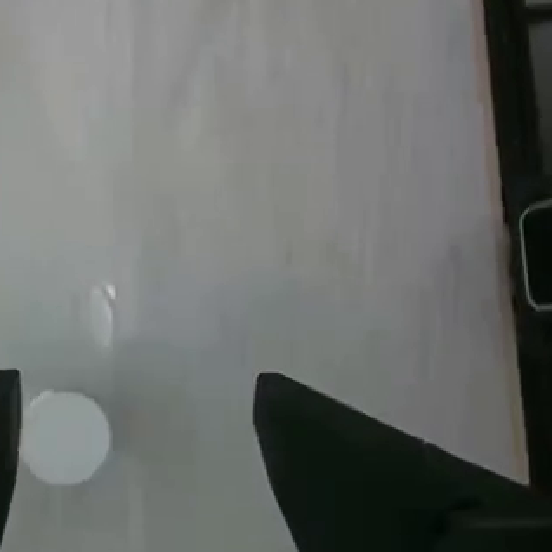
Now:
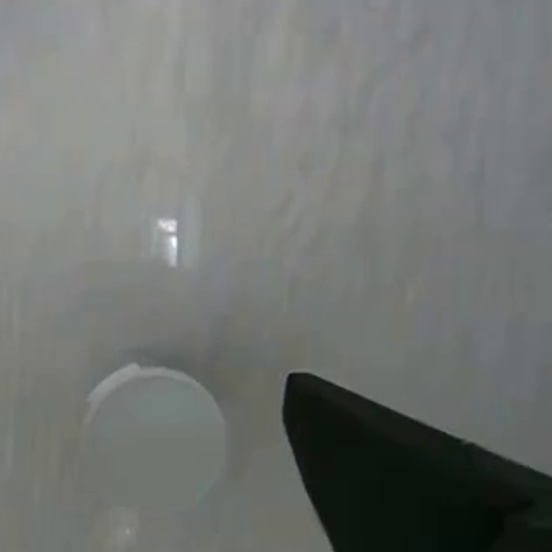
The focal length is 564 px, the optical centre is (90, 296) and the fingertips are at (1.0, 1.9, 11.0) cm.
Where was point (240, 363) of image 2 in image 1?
[139, 396]
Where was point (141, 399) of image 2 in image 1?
[58, 414]
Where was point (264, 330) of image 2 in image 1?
[154, 370]
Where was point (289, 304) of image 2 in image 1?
[181, 350]
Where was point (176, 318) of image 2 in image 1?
[89, 361]
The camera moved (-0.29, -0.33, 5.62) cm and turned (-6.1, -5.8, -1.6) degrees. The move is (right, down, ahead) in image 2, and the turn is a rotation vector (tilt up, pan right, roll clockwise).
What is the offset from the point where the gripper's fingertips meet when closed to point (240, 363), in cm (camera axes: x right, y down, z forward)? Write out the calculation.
Same point in image 1: (139, 396)
Lens distortion: small
With the camera's turn undone = (139, 396) rotated by (6.1, 5.8, 1.6) degrees = (194, 338)
Shift in x = 194 - 240 = -46 px
Pixels from centre = 194 - 90 = 104 px
Depth = (focal length · move right - pixels from centre · move ahead) / shift = (564 · (-0.29) - 104 · 5.62) / (-46) = (-163.56 - 584.48) / (-46) = -748.04 / (-46) = 16.3 cm
Right of the camera = (x - centre x) · depth / focal length = (240 - 90) · 16.3 / 564 = 4.3 cm
Down from the camera = (y - centre y) · depth / focal length = (363 - 296) · 16.3 / 564 = 1.9 cm
Offset = (right, down, depth) - fingertips = (4.3, 1.9, 16.3) - (1.0, 1.9, 11.0) = (3.3, 0.0, 5.3) cm
Between the fingers? no
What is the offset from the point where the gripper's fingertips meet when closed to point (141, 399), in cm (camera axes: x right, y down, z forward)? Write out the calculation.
Same point in image 1: (58, 414)
Lens distortion: small
With the camera's turn undone = (58, 414) rotated by (6.1, 5.8, 1.6) degrees = (113, 352)
Shift in y = 352 - 399 = -47 px
Pixels from centre = 352 - 296 = 56 px
Depth = (focal length · move down - pixels from centre · move ahead) / shift = (564 · (-0.33) - 56 · 5.62) / (-47) = (-186.12 - 314.72) / (-47) = -500.84 / (-47) = 10.7 cm
Right of the camera = (x - centre x) · depth / focal length = (141 - 90) · 10.7 / 564 = 1.0 cm
Down from the camera = (y - centre y) · depth / focal length = (399 - 296) · 10.7 / 564 = 2.0 cm
Offset = (right, down, depth) - fingertips = (1.0, 2.0, 10.7) - (1.0, 1.9, 11.0) = (0.0, 0.1, -0.3) cm
Between the fingers? yes
